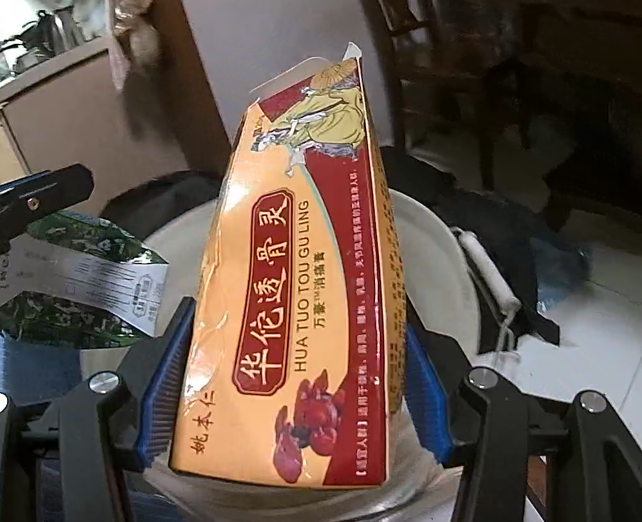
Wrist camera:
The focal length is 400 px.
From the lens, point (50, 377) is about 361 mm away.
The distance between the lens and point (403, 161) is 1154 mm.
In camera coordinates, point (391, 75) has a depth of 1276 mm.
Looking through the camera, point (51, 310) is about 151 mm away.
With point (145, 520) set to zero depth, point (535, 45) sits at 187 mm.
